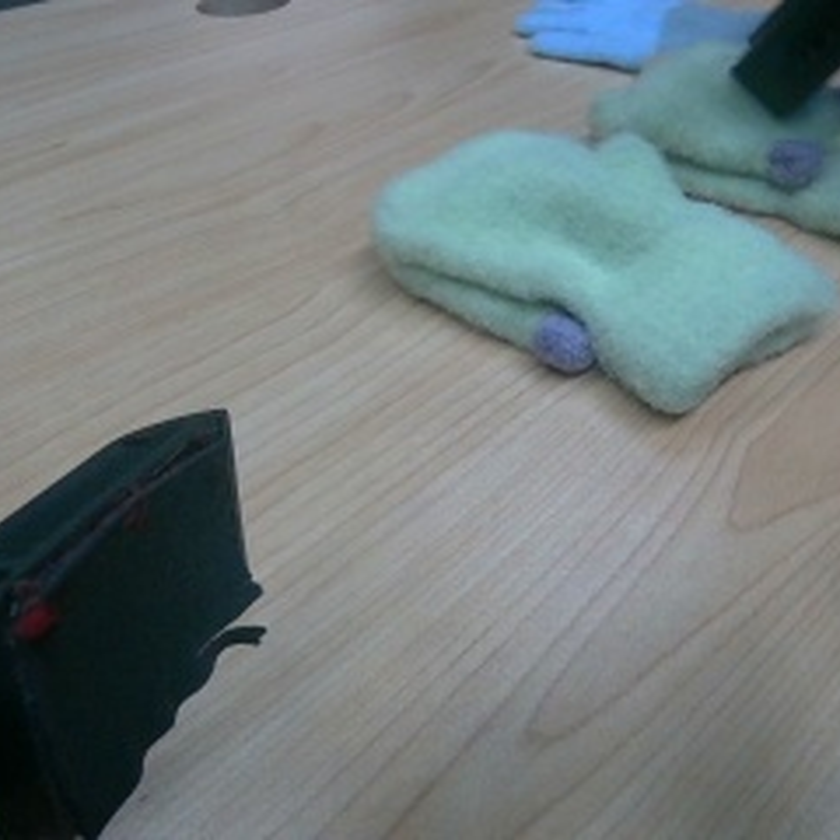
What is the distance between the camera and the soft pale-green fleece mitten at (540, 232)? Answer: 0.196 meters
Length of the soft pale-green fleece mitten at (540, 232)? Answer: 0.107 meters
